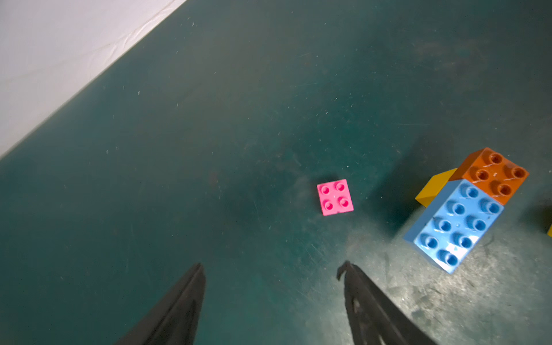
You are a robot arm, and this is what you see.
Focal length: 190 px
If the yellow brick near column 438, row 181 were shoved straight toward the pink square studded plastic brick near column 334, row 195, which way would it slide in the camera's view, left or right?
left
If x runs from the photo's left edge rightward, is the pink square studded plastic brick near column 334, row 195's x minus the blue brick near column 463, row 211's x positive?
no
If the blue brick near column 463, row 211 were pushed a little toward the right edge of the frame, would it get farther from the centre?
yes
Would the yellow brick near column 438, row 181 be right of centre in a horizontally flipped copy of this image?
no
